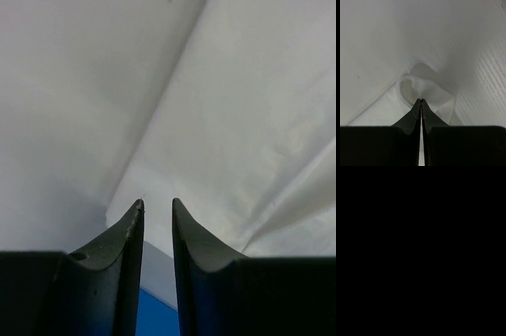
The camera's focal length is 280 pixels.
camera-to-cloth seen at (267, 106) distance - 169 millimeters
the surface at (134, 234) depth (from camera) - 107 millimeters
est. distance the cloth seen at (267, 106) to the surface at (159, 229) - 125 millimeters
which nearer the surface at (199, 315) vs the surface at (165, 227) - the surface at (199, 315)
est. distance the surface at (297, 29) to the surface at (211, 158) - 89 millimeters
